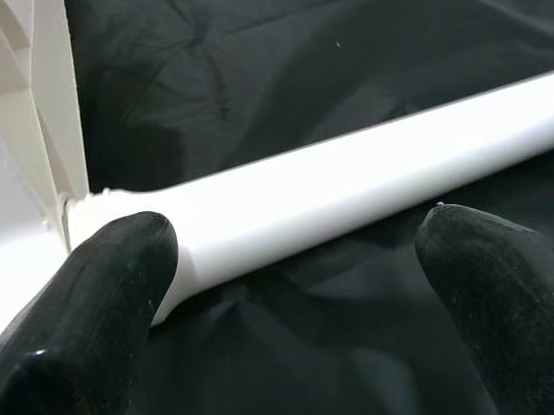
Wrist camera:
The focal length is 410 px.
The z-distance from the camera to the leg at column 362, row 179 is 13.6 cm.
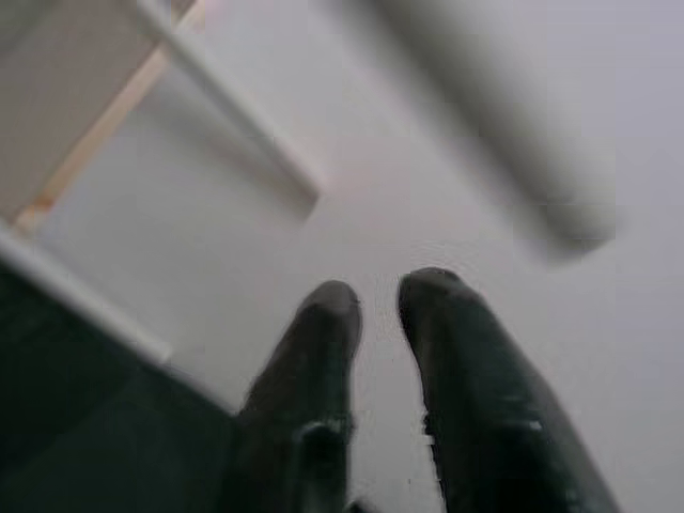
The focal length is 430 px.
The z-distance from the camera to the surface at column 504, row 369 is 6.3 cm.
